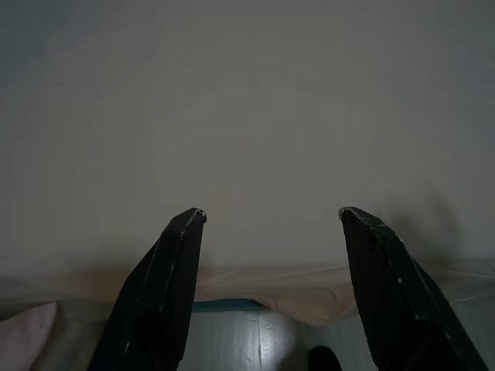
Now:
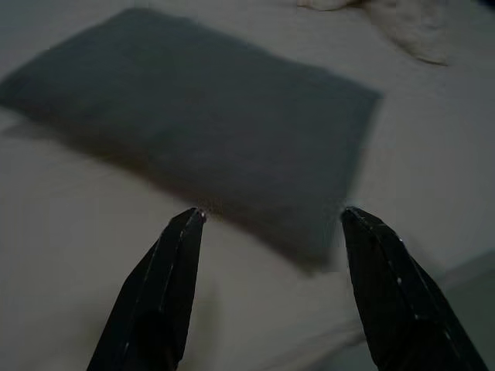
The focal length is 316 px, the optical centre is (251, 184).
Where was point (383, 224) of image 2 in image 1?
on the gripper
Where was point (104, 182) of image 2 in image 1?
[230, 78]
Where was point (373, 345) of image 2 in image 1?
on the gripper
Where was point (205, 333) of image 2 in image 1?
[297, 216]
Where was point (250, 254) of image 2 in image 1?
[346, 169]
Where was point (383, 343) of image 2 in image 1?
on the gripper
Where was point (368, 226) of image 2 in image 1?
on the gripper
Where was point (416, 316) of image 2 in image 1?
on the gripper
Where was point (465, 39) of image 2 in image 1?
out of view
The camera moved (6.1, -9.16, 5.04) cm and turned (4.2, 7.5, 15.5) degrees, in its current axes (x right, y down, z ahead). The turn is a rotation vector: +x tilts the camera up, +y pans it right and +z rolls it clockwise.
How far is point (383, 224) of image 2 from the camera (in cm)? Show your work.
In image 1: it moves with the camera, so can't triangulate
Depth: about 9.2 cm
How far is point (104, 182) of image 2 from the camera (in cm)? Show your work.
In image 1: (230, 78)
Lens distortion: small
With the camera's turn undone = (230, 78) rotated by (-4.2, -7.5, -15.5) degrees = (164, 116)
Parallax in y = 116 - 182 = -66 px
Pixels from centre = 116 - 184 = -68 px
Depth = (focal length * move down - pixels from centre * move ahead) / parallax = (316 * (-9.16) - (-68) * 5.04) / (-66) = (-2894.56 - (-342.72)) / (-66) = -2551.84 / (-66) = 38.7 cm
